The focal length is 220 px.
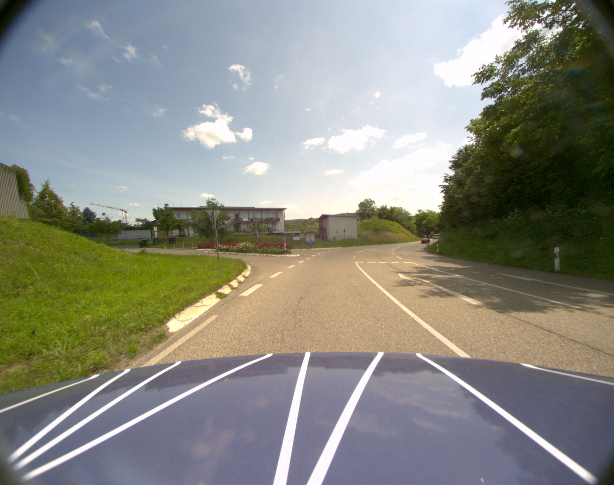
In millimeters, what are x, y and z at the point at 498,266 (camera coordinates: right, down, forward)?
(11174, 1242, 12633)

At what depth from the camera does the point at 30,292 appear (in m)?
4.64

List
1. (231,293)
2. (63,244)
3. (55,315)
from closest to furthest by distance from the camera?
(55,315), (231,293), (63,244)

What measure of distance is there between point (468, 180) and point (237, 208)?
160ft

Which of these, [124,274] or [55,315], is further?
[124,274]

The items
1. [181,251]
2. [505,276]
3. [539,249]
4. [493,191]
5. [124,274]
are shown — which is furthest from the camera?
[181,251]

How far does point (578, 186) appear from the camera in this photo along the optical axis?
458 inches

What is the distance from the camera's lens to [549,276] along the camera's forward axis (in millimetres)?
8963

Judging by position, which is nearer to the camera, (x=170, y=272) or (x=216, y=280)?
(x=216, y=280)

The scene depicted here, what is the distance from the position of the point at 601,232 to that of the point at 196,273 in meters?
18.3

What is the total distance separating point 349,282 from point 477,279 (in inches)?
200

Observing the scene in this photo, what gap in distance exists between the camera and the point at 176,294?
18.7 feet

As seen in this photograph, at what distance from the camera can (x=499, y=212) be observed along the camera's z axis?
17.7 m

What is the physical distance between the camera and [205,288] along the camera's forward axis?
618cm

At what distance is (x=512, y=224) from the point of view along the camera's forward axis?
46.2 feet

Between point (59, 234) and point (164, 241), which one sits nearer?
point (59, 234)

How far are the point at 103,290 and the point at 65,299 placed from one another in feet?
3.15

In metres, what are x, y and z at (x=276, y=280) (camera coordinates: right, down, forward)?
(-1.33, 1.49, 9.12)

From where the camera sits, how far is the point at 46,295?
4.70 metres

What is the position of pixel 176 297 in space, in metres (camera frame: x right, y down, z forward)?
(-3.28, 1.29, 5.36)

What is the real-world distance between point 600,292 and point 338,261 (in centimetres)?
1228

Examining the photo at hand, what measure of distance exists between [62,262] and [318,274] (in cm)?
873

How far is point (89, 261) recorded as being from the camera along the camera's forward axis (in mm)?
7569
